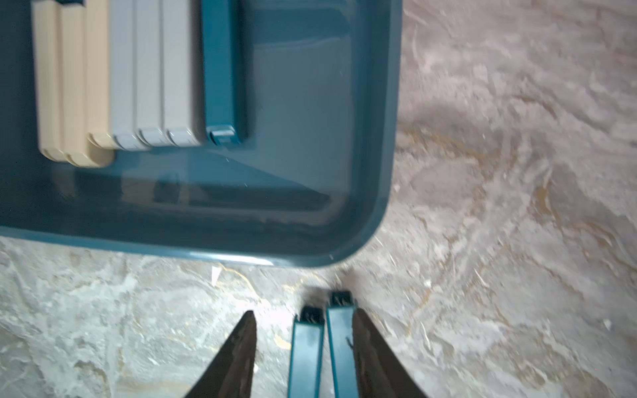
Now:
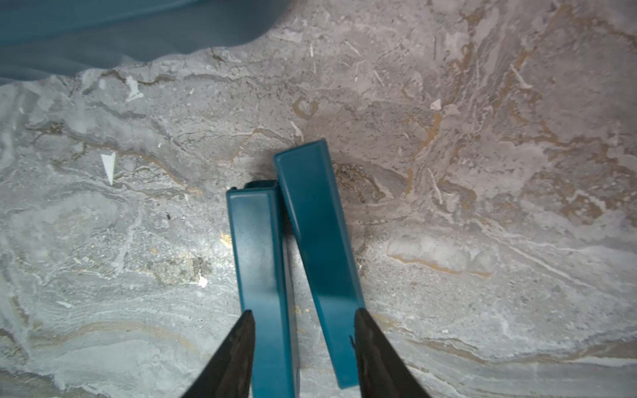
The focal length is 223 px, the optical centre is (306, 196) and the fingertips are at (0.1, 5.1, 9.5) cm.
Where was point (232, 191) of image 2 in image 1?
[298, 322]
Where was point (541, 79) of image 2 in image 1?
[494, 282]
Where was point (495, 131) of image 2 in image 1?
[466, 308]
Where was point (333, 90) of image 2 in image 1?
[364, 261]
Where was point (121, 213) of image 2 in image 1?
[213, 306]
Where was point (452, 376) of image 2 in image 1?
out of view
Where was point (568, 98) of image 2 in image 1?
[513, 298]
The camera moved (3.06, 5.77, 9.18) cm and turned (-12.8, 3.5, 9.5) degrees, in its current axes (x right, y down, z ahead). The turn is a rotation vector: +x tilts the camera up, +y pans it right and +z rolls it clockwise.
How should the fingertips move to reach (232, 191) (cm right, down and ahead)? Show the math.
Same point in image 1: (298, 322)
Lens distortion: small, but non-square pixels can throw off triangulation
Depth by eye ≈ 11.3 cm
Right of the camera = (x - centre x) * depth / focal length = (232 - 306) * 11.3 / 223 = -3.7 cm
Down from the camera = (y - centre y) * depth / focal length = (191 - 196) * 11.3 / 223 = -0.3 cm
From the fingertips = (right, down, depth) - fingertips = (-3.7, -0.3, 11.3) - (0.1, 5.1, 9.5) = (-3.8, -5.4, 1.8) cm
Between the fingers? no
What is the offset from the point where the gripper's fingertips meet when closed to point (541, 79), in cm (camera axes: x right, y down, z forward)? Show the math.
Same point in image 1: (494, 282)
Lens distortion: small, but non-square pixels can throw off triangulation
Depth by eye ≈ 12.1 cm
Right of the camera ≈ 12.8 cm
Down from the camera ≈ -5.9 cm
From the fingertips = (right, down, depth) - fingertips = (12.8, -5.9, 12.1) - (0.1, 5.1, 9.5) = (12.7, -11.0, 2.6) cm
Between the fingers? no
